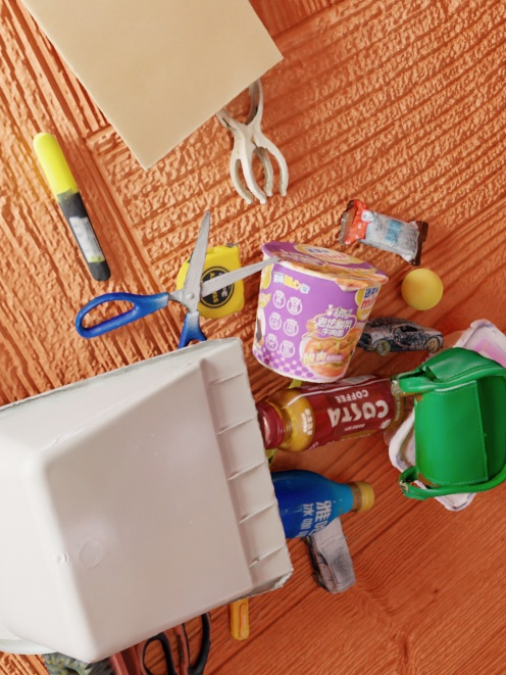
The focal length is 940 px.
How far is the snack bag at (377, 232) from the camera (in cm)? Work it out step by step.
Opposite edges: (341, 218), (423, 243)
Physical size ≈ 8.1 cm
Apparent size = √((423 - 341)² + (243 - 218)²) = 86 px
Distance = focal length × physical size / apparent size = 940 × 8.1 / 86 = 88.5 cm
